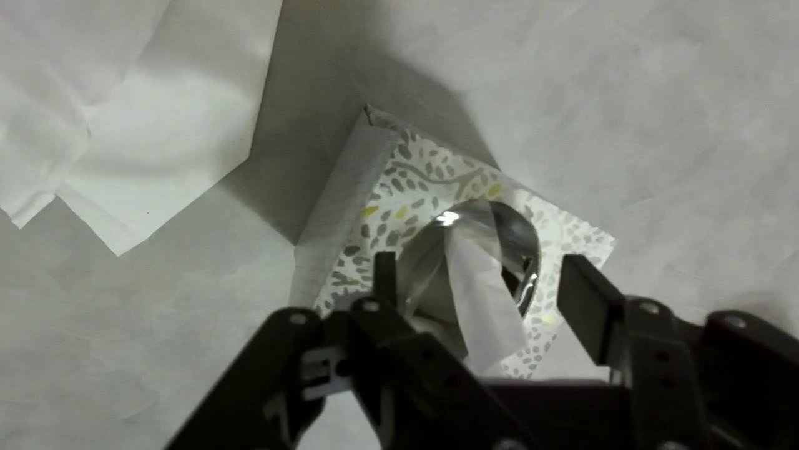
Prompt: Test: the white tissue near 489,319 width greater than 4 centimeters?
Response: No

